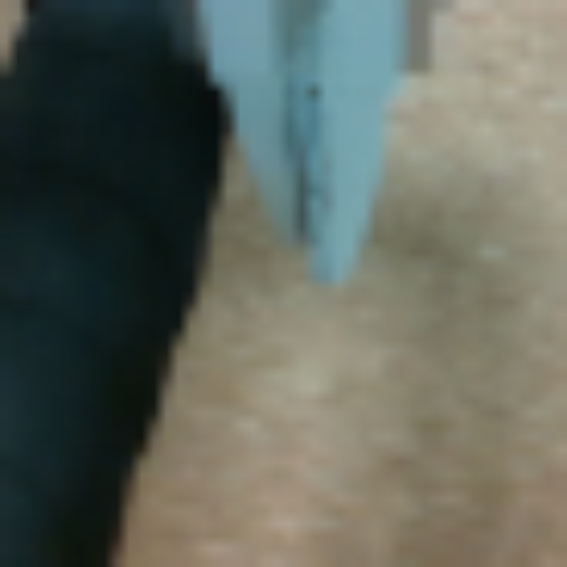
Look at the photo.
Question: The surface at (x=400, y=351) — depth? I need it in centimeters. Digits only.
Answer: 31.5

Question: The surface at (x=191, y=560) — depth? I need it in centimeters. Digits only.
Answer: 28.9

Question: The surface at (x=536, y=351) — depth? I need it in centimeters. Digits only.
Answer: 30.8

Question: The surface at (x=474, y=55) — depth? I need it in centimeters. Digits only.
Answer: 37.9

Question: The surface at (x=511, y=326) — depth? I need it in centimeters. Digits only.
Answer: 31.4

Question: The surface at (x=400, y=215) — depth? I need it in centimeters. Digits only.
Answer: 34.3

